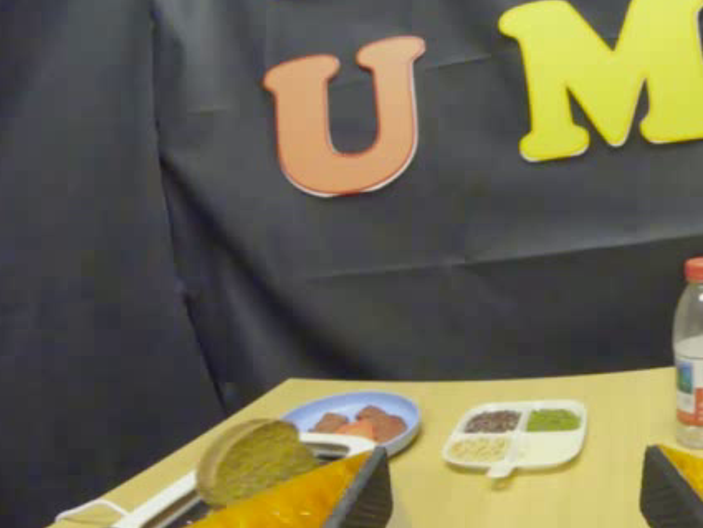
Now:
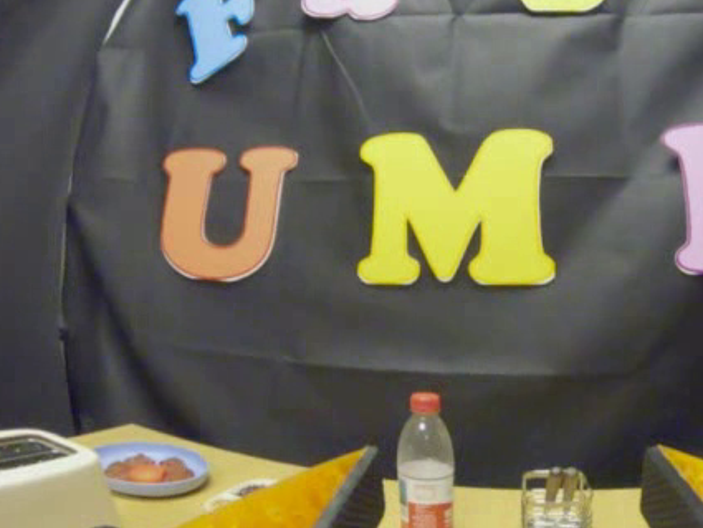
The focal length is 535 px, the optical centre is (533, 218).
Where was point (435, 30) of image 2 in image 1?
out of view
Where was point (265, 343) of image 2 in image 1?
[433, 248]
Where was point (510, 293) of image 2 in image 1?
[686, 149]
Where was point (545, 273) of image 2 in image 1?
out of view
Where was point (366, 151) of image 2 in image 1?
[505, 24]
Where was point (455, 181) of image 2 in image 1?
[611, 41]
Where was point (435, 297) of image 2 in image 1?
[608, 164]
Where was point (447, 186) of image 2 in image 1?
[603, 47]
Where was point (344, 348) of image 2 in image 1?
[527, 236]
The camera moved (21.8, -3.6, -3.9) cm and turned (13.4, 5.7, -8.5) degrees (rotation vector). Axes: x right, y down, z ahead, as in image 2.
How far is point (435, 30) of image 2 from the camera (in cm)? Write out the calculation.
Match in image 1: out of view, so can't triangulate
Depth ~ 100.0 cm
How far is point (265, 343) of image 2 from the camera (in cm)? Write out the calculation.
Match in image 1: (433, 248)
Lens distortion: too large to triangulate
Depth ~ 87.0 cm
